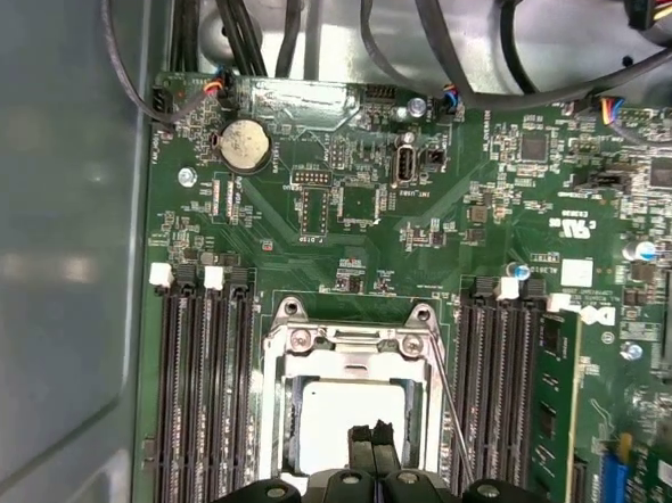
The thin locking lever at pixel <448, 392> and the point at <25, 477>: which one is nearer to the camera?
The point at <25, 477> sits closer.
Tell me how far into the scene the cpu cover at pixel <349, 340> sits, measured from the camera.
Looks like 185 millimetres.
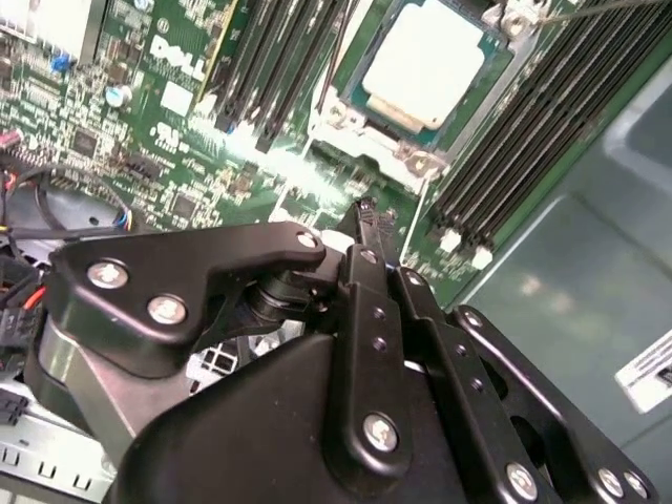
The cover at pixel <347, 119> and the point at <34, 357>: which one is nearer to the camera?
The point at <34, 357> sits closer.
Tell me how far into the scene the point at <553, 412> sits, measured from the camera.
Looks like 98 millimetres.
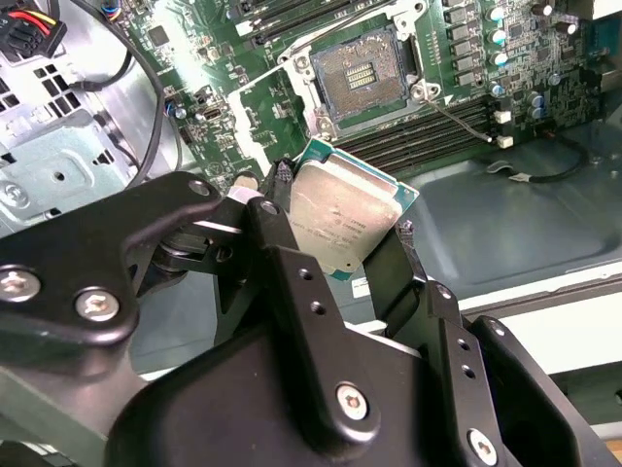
The wiry locking lever at pixel <457, 117> and the cpu at pixel <345, 219>: which one is nearer to the camera?
The cpu sits closer.
Tell me how far into the scene the point at <332, 66> sits, measured from the camera.
Looks like 265 millimetres.
